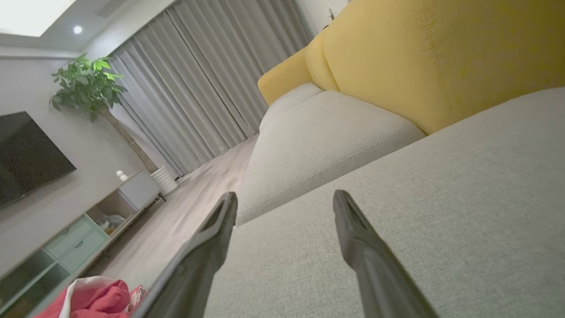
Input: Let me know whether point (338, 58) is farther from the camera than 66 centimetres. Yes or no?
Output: yes
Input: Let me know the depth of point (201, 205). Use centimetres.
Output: 207.8 centimetres
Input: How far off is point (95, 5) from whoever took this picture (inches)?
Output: 113.3 inches
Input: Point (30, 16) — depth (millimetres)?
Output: 2358 millimetres
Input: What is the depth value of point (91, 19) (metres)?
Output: 3.037 metres
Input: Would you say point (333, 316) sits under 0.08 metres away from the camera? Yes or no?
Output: no
